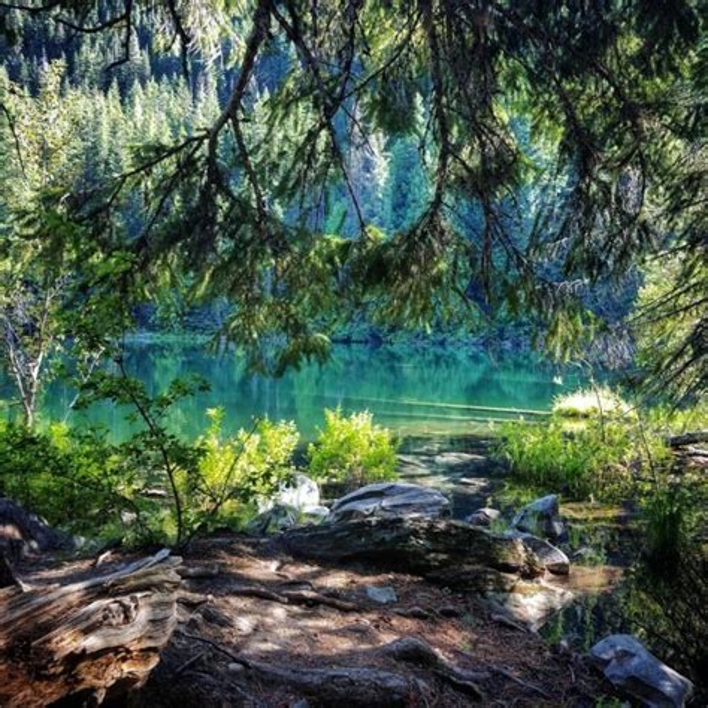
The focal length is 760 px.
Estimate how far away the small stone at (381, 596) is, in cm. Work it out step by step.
Edges: (365, 594), (396, 596)
Physical span ≈ 23.1 cm
Span in the image = √((396 − 365)² + (596 − 594)²) = 31 px
Distance from the camera = focal length × physical span ÷ span in the image = 760 × 23.1 ÷ 31 = 566.3 cm
